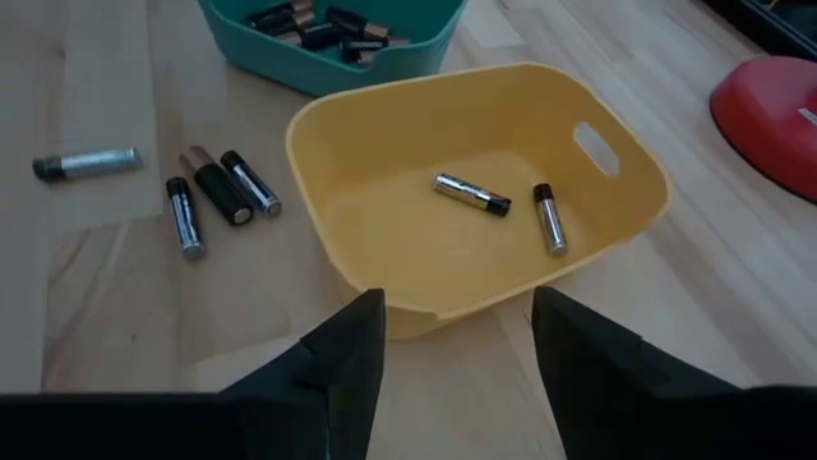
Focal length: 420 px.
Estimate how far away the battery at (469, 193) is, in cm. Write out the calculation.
Real size ≈ 4.2 cm
Opposite edges: (436, 180), (508, 209)
Size in pixels = √((508 − 436)² + (209 − 180)²) = 78 px
Depth = focal length × real size / size in pixels = 420 × 4.2 / 78 = 22.6 cm
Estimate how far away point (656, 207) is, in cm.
17.7
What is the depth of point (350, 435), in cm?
7.3
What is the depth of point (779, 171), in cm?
28.4
